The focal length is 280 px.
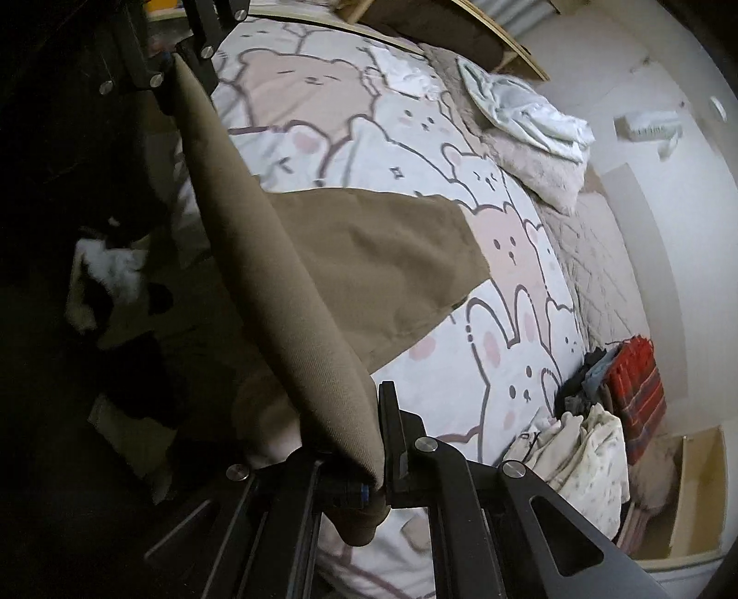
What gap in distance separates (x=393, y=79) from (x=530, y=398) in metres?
0.80

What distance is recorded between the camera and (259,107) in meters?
0.32

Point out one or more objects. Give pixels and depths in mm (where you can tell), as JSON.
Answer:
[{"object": "red striped folded textile", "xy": [639, 387]}, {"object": "fluffy beige cushion", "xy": [540, 170], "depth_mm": 659}, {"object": "crumpled white pillow", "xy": [531, 110], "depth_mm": 590}]

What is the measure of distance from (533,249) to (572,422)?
0.46 meters

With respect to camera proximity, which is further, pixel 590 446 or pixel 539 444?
pixel 539 444

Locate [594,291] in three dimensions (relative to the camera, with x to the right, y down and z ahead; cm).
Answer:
(69.0, -7.3, 68.4)

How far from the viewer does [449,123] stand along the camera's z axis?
2.050 ft

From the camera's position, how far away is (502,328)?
0.47 m

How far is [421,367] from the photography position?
348mm

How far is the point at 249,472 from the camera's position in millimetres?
64

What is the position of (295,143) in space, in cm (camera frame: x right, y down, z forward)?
(-10.8, -24.3, 34.3)

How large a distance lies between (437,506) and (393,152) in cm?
51.9

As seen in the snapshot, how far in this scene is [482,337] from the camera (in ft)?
1.41

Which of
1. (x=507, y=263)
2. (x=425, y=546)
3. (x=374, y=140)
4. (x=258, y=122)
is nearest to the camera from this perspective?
(x=425, y=546)

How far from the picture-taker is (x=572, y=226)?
2.318ft

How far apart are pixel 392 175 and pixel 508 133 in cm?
51.4

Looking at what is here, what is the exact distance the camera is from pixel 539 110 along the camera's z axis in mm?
589

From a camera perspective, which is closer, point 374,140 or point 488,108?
point 374,140
